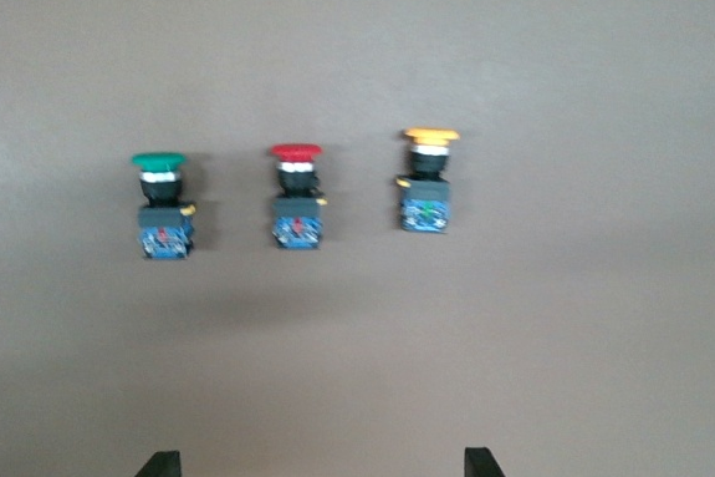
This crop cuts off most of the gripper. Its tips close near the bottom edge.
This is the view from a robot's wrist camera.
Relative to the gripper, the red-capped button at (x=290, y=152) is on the left.
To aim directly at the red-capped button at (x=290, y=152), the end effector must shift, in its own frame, up.
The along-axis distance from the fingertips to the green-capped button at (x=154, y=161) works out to 20 cm.
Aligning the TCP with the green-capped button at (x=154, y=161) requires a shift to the left.
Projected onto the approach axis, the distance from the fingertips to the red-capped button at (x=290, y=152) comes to 20 cm.
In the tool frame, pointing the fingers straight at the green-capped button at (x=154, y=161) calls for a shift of 13 cm left and 12 cm up.
